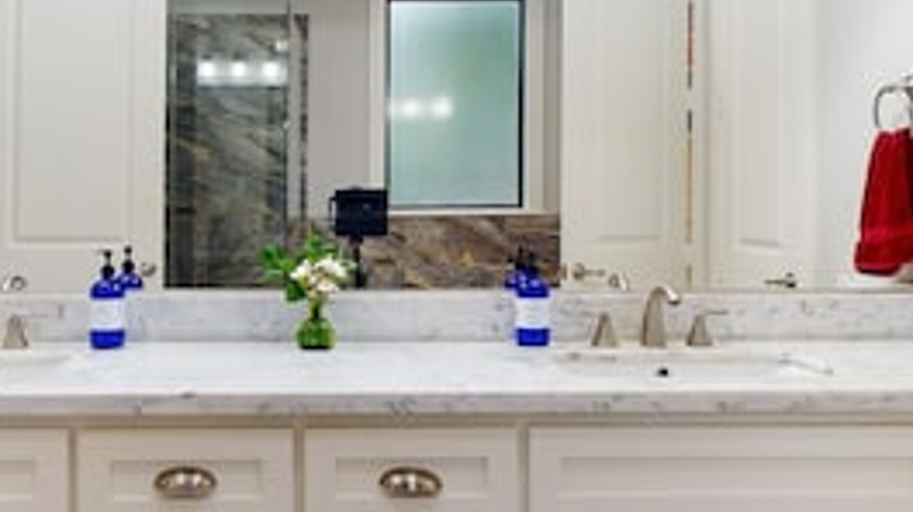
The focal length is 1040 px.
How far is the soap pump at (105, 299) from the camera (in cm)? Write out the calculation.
Opposite edges: (107, 249), (107, 350)
Actual span ≈ 21.0 cm
Apparent span = 350 - 249 = 101 px
Distance = focal length * actual span / apparent span = 1040 * 21.0 / 101 = 216.2 cm
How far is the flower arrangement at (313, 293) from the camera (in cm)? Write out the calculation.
Opposite edges: (284, 246), (330, 350)
Actual span ≈ 23.5 cm
Apparent span = sqrt((330 - 284)^2 + (350 - 246)^2) = 114 px
Distance = focal length * actual span / apparent span = 1040 * 23.5 / 114 = 214.4 cm
